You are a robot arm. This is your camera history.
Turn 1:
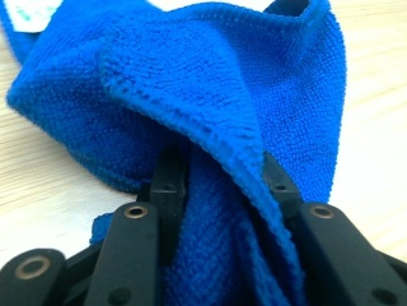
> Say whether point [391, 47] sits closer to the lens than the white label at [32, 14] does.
No
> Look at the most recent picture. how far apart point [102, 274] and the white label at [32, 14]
5.5 in
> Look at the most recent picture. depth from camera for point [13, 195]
4.0 in
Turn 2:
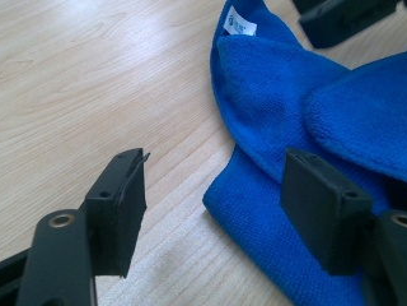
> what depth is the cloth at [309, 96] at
6.1 in
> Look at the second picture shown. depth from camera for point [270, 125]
6.4 in
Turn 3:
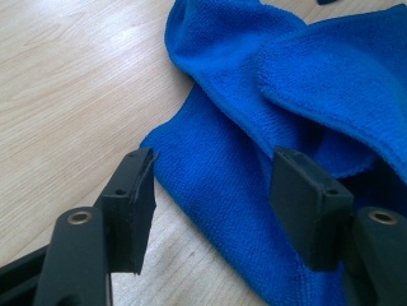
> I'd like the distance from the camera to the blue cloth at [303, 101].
4.9 in
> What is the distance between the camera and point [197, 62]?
7.4 in
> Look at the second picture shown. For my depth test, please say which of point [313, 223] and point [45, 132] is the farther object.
Point [45, 132]
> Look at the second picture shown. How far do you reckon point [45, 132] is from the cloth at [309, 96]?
6.7 in
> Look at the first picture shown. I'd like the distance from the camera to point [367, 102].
6.0 in
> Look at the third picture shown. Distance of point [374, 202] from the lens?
4.9 in
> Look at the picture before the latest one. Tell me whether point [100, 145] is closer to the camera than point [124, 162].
No
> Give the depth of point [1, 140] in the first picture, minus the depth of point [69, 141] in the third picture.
-2.4 in
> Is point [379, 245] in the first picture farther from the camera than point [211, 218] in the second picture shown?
No
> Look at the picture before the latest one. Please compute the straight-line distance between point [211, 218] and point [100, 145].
3.4 in
